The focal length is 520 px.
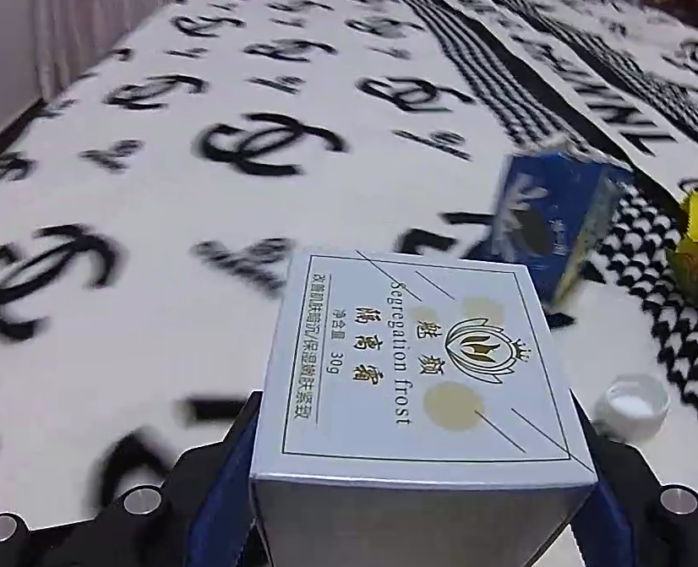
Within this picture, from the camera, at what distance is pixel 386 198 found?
33.1 cm

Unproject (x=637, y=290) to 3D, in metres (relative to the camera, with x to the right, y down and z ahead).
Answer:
(0.163, 0.004, 0.263)

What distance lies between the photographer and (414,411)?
0.287ft

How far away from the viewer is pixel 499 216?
251 mm

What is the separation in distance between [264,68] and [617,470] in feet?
1.825

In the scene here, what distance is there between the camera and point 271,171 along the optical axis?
1.150 feet

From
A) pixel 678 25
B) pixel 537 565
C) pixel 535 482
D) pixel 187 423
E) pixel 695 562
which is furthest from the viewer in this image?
pixel 678 25

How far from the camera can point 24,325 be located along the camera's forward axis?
23.5 cm

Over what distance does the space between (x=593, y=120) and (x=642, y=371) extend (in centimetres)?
33.6

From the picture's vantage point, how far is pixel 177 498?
0.076 metres

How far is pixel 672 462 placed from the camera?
0.581ft

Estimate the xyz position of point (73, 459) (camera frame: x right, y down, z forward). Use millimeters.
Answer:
(-111, 69, 178)

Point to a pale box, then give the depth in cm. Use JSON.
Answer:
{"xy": [422, 391], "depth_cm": 9.0}

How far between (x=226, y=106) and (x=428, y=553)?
0.429 meters

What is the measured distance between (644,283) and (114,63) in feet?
2.057

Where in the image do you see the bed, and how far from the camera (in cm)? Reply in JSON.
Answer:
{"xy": [70, 146], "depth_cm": 40.0}

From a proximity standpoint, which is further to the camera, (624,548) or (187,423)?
(187,423)

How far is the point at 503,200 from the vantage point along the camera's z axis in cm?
24.5

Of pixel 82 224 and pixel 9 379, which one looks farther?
pixel 82 224
